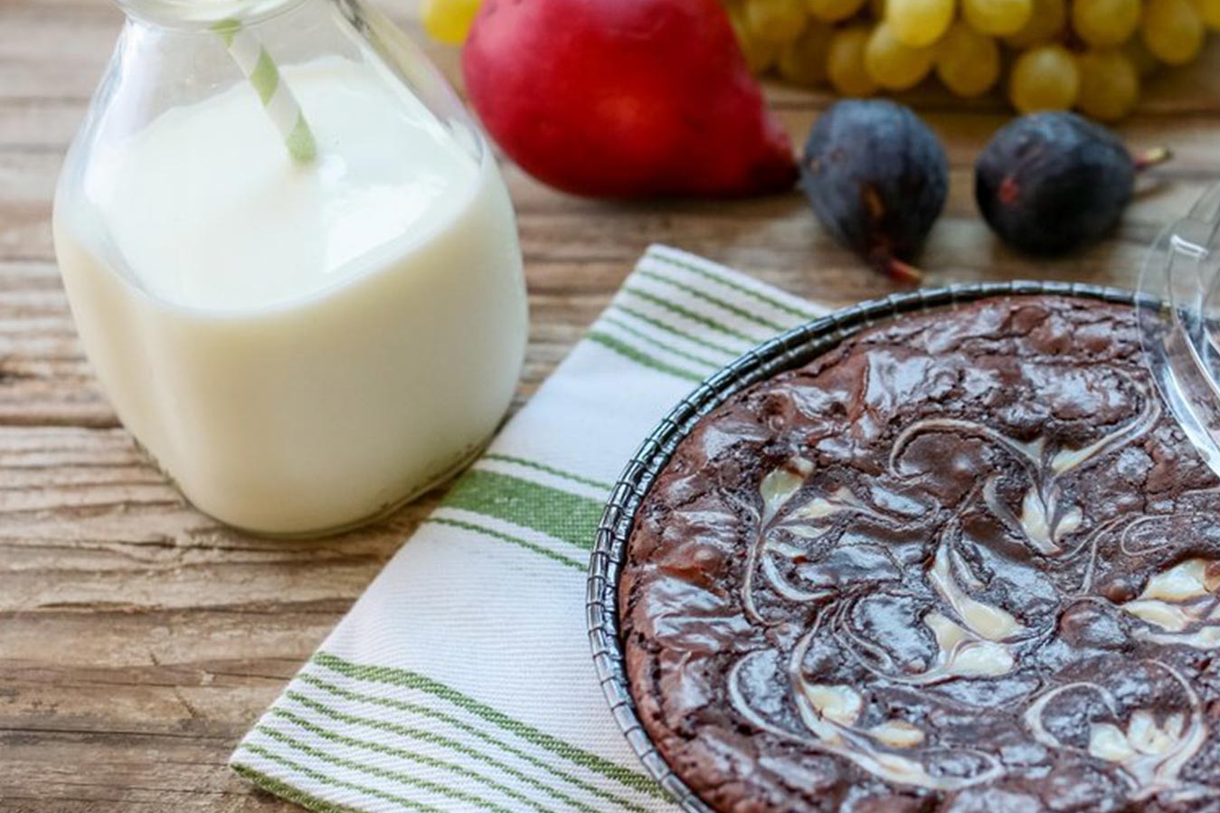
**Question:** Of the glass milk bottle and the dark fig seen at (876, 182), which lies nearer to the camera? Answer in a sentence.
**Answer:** Looking at the glass milk bottle and the dark fig seen at (876, 182), what sits nearer the lens is the glass milk bottle.

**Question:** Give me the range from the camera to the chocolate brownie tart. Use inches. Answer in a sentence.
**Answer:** The camera is separated from the chocolate brownie tart by 22.2 inches.

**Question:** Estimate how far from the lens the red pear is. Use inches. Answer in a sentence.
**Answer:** From where the picture was taken, the red pear is about 27.2 inches away.

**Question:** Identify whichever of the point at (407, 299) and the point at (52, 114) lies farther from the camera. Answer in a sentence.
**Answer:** Comparing the point at (52, 114) and the point at (407, 299), the more distant object is the point at (52, 114).

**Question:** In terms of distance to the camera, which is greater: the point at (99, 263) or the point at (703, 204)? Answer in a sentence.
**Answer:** Measured from the camera, the farther of the point at (99, 263) and the point at (703, 204) is the point at (703, 204).

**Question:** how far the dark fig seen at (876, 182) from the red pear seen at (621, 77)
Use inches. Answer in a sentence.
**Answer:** The estimated distance from the red pear seen at (621, 77) to the dark fig seen at (876, 182) is 2.8 inches.

